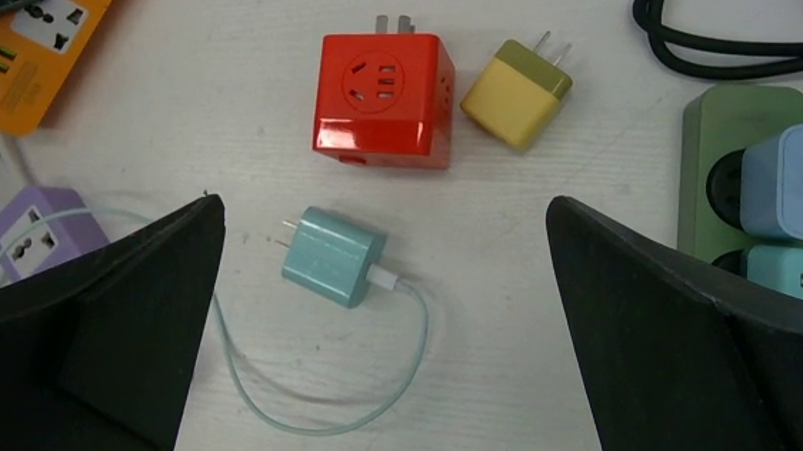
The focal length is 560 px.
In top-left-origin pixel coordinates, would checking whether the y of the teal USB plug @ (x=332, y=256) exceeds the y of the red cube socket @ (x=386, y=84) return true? yes
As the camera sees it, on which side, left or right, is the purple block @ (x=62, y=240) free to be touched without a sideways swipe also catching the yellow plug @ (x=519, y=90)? left
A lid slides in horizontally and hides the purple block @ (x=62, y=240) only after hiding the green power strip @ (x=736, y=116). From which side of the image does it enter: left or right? right
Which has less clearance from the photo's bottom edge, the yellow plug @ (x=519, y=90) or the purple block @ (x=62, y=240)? the purple block
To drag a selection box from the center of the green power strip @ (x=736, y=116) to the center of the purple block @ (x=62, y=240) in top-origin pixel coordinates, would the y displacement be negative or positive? positive
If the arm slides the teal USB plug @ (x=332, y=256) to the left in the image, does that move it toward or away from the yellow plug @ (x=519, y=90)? away from
